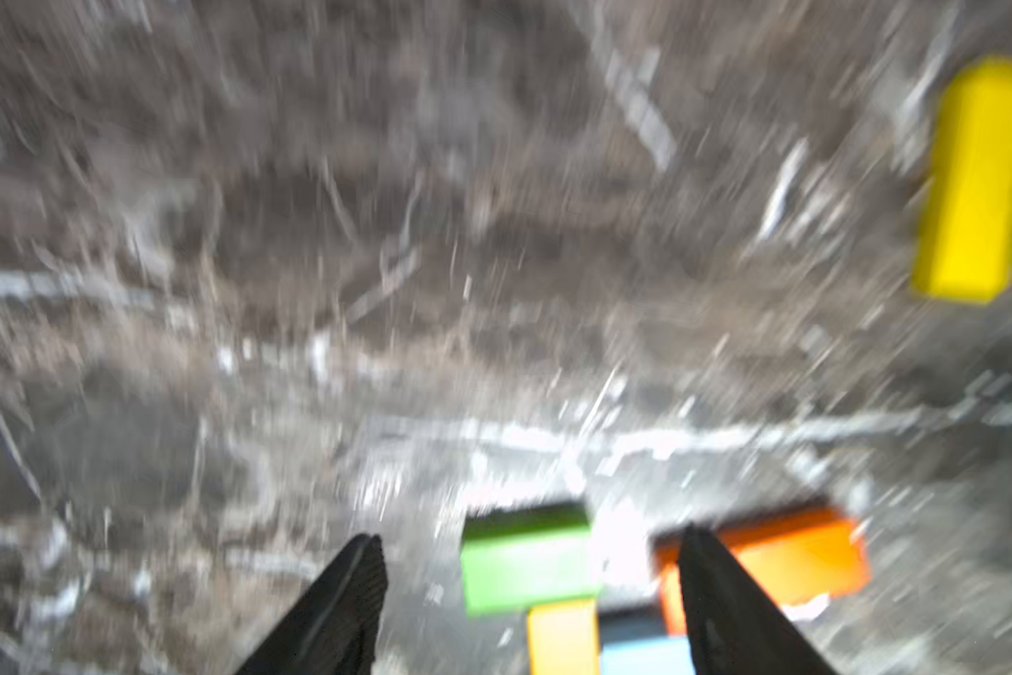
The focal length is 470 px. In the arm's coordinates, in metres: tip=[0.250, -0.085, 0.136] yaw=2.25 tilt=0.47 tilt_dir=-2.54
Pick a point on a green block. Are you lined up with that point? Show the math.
Green block: pixel (528, 564)
Where the gripper would land: (515, 401)
Gap right in the picture ≈ 0.005 m
Gap up in the picture ≈ -0.065 m
Picture right, in the arm's axes = (cos(yaw), sin(yaw)) = (cos(2.25), sin(2.25)) = (-0.628, 0.778)
Picture up, in the arm's axes = (-sin(yaw), cos(yaw)) = (-0.778, -0.628)
Move = gap right · picture right + gap up · picture up = 0.005 · (-0.628, 0.778) + (-0.065) · (-0.778, -0.628) = (0.047, 0.045) m
Goal = tip + move = (0.250, -0.085) + (0.047, 0.045) = (0.297, -0.040) m
Distance to move = √(0.047² + 0.045²) = 0.065 m
Lined up (within 0.02 m)? 0.065 ≥ 0.02, so no
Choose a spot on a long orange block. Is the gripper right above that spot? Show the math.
Long orange block: pixel (800, 555)
Where the gripper would land: (515, 401)
Gap right in the picture ≈ 0.125 m
Gap up in the picture ≈ -0.061 m
Picture right, in the arm's axes = (cos(yaw), sin(yaw)) = (cos(2.25), sin(2.25)) = (-0.628, 0.778)
Picture up, in the arm's axes = (-sin(yaw), cos(yaw)) = (-0.778, -0.628)
Move = gap right · picture right + gap up · picture up = 0.125 · (-0.628, 0.778) + (-0.061) · (-0.778, -0.628) = (-0.031, 0.136) m
Goal = tip + move = (0.250, -0.085) + (-0.031, 0.136) = (0.219, 0.051) m
Distance to move = √((-0.031)² + 0.136²) = 0.139 m
Lined up (within 0.02 m)? 0.139 ≥ 0.02, so no
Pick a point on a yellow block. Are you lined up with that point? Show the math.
Yellow block: pixel (992, 107)
Where the gripper would land: (515, 401)
Gap right in the picture ≈ 0.205 m
Gap up in the picture ≈ 0.121 m
Picture right, in the arm's axes = (cos(yaw), sin(yaw)) = (cos(2.25), sin(2.25)) = (-0.628, 0.778)
Picture up, in the arm's axes = (-sin(yaw), cos(yaw)) = (-0.778, -0.628)
Move = gap right · picture right + gap up · picture up = 0.205 · (-0.628, 0.778) + 0.121 · (-0.778, -0.628) = (-0.223, 0.084) m
Goal = tip + move = (0.250, -0.085) + (-0.223, 0.084) = (0.027, -0.001) m
Distance to move = √((-0.223)² + 0.084²) = 0.238 m
Lined up (within 0.02 m)? 0.238 ≥ 0.02, so no
